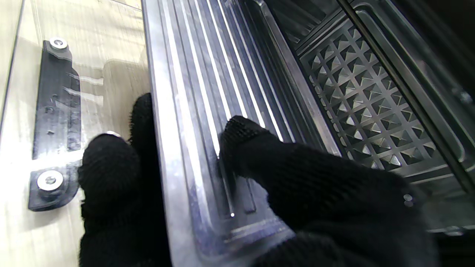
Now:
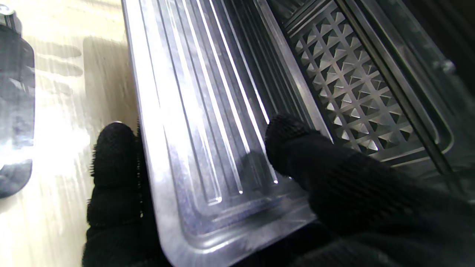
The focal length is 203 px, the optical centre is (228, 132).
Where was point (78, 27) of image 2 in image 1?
[116, 54]
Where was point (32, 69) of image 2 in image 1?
[78, 93]
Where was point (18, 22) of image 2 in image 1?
[70, 54]
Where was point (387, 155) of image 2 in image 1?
[411, 171]
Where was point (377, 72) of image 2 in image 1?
[396, 88]
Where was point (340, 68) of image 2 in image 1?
[359, 83]
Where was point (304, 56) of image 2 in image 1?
[322, 71]
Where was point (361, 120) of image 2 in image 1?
[382, 135]
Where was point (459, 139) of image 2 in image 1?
out of view
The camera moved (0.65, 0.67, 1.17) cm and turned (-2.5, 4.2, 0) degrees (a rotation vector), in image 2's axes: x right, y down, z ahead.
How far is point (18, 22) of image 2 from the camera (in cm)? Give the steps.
Same point in image 1: (70, 54)
Lens distortion: too large to triangulate
Depth by eye ≈ 13.2 cm
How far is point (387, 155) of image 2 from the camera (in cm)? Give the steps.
Same point in image 1: (411, 171)
Lens distortion: small
With the camera's turn undone = (411, 171) rotated by (2.5, -4.2, 0) degrees = (385, 160)
Shift in y = 160 - 155 = 5 px, too small to triangulate
Depth by eye ≈ 22.1 cm
